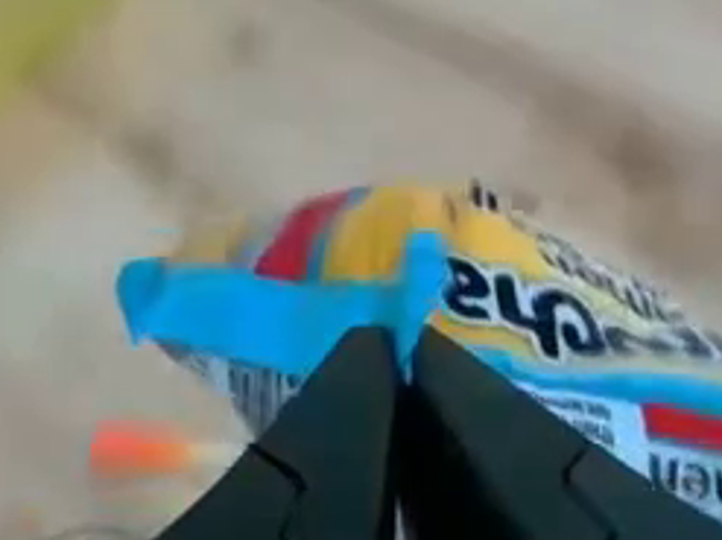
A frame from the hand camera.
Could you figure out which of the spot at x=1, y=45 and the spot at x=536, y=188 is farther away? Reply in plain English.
Comparing the spot at x=536, y=188 and the spot at x=1, y=45, the more distant object is the spot at x=1, y=45.
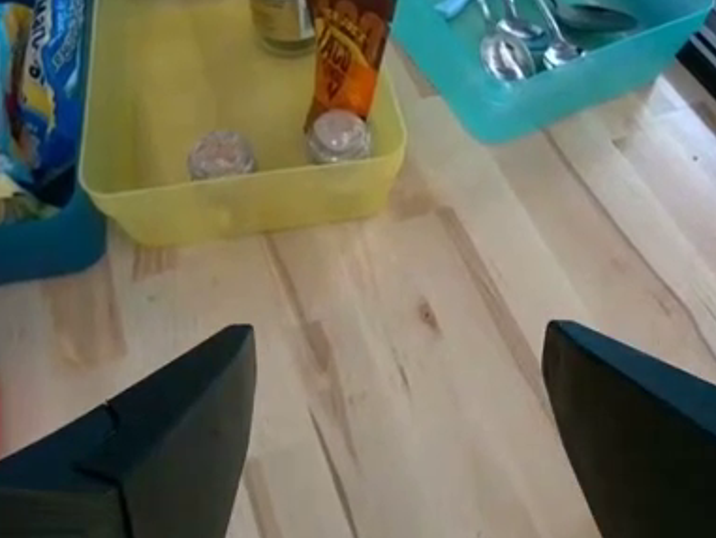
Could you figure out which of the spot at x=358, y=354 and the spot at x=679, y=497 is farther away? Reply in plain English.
Comparing the spot at x=679, y=497 and the spot at x=358, y=354, the more distant object is the spot at x=358, y=354.
